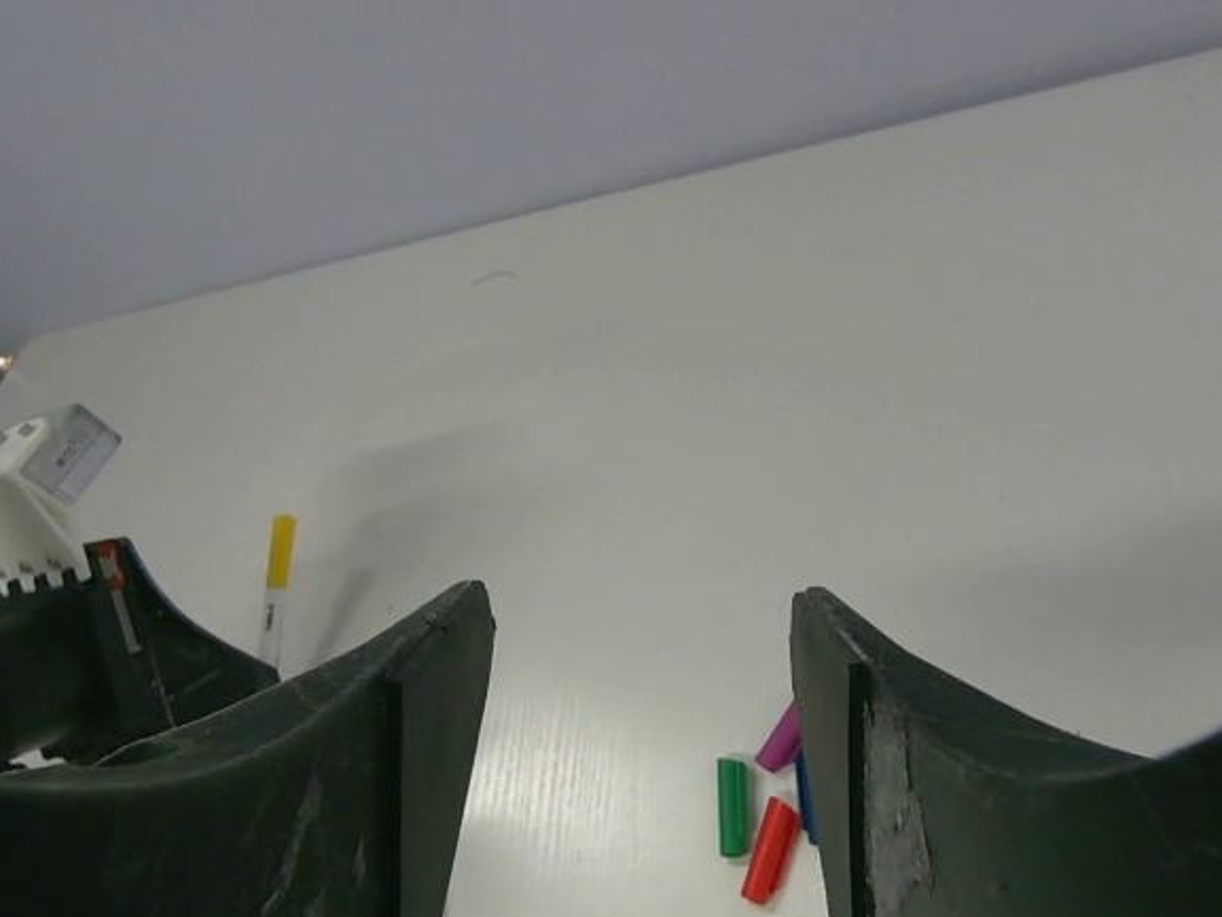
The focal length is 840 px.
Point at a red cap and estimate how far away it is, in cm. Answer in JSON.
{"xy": [776, 837], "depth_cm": 34.3}
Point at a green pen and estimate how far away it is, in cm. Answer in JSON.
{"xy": [733, 774], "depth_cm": 36.2}
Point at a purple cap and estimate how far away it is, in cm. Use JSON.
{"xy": [780, 746], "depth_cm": 36.2}
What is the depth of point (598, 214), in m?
0.620
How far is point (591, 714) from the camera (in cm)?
40.6
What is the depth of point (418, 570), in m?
0.486
